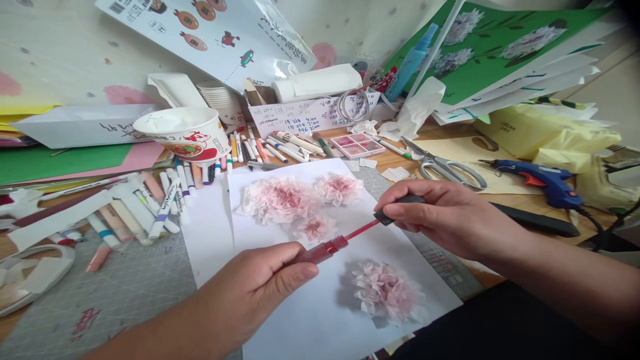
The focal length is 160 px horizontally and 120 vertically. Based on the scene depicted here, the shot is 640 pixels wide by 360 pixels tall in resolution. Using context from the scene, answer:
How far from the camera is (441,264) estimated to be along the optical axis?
0.186 meters

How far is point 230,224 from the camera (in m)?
0.216

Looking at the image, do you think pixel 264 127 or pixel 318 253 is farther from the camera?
pixel 264 127

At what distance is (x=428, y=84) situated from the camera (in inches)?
13.11

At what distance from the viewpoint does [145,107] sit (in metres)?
0.325

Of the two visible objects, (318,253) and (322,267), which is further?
(322,267)

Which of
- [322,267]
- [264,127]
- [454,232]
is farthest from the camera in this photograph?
[264,127]

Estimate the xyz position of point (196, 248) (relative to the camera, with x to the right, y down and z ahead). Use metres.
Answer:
(-0.154, 0.117, 0.197)

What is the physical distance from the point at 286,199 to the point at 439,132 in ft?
1.586

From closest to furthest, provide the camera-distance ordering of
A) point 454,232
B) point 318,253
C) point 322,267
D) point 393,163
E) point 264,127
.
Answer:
point 454,232 < point 318,253 < point 322,267 < point 393,163 < point 264,127

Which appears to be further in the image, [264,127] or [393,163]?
[264,127]

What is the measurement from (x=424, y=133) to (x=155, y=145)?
61.8 cm

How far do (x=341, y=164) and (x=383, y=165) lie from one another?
0.088 meters

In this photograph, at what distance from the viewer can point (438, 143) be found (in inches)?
14.87

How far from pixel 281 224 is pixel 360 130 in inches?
13.76

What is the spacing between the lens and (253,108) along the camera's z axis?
1.070 feet

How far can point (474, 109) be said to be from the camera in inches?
12.94

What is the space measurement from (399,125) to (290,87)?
0.977ft

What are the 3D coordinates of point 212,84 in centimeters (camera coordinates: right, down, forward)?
(-24.8, -29.0, 36.2)

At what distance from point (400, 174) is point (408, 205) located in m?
0.198

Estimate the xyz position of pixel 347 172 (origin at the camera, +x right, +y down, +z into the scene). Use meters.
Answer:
(0.052, -0.014, 0.292)

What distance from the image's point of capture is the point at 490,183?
286 mm

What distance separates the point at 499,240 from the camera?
0.105 meters
